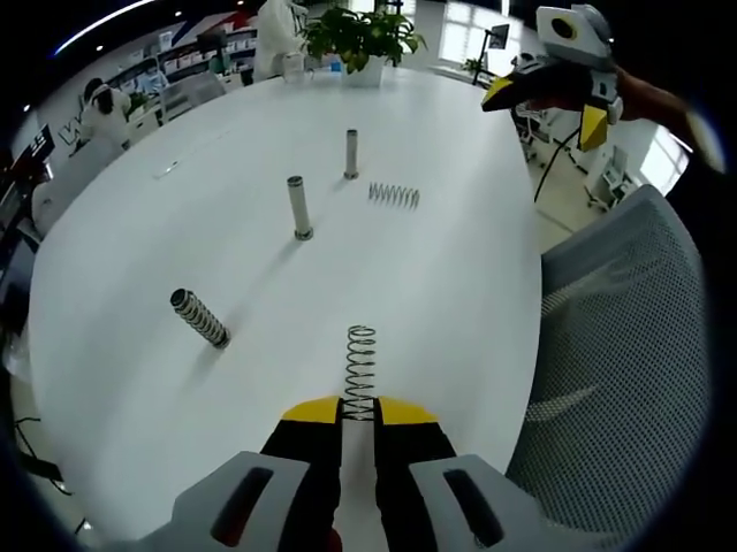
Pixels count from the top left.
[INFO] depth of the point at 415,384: 0.145 m
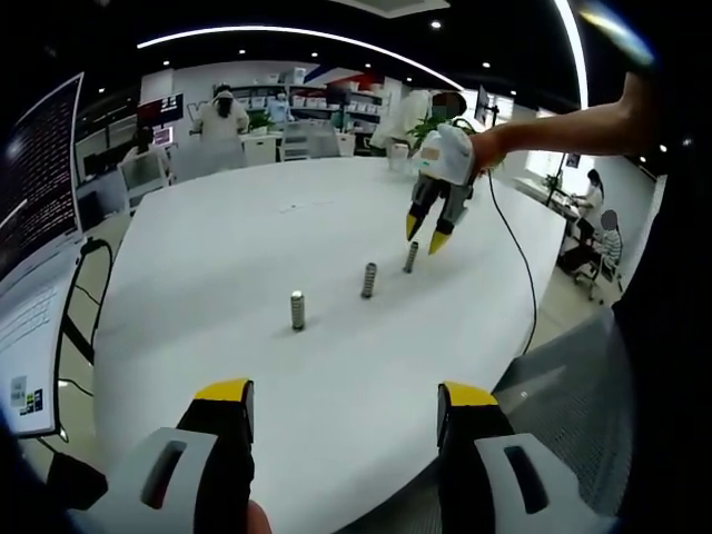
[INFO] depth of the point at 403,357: 0.271 m
